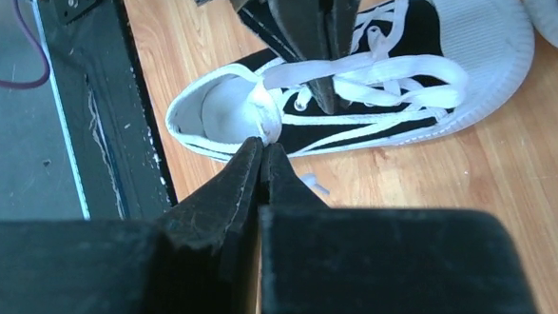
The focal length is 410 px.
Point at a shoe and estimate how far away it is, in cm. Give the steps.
Location: (475, 45)
Edges: (201, 153), (530, 23)
Size in the image = sqrt((530 - 201)^2 + (153 - 23)^2) = 354 px
Actual size: about 22.5 cm
Depth = focal length * actual size / size in the image = 410 * 22.5 / 354 = 26.1 cm
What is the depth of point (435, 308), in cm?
2.9
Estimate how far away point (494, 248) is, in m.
0.032
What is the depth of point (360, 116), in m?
0.257
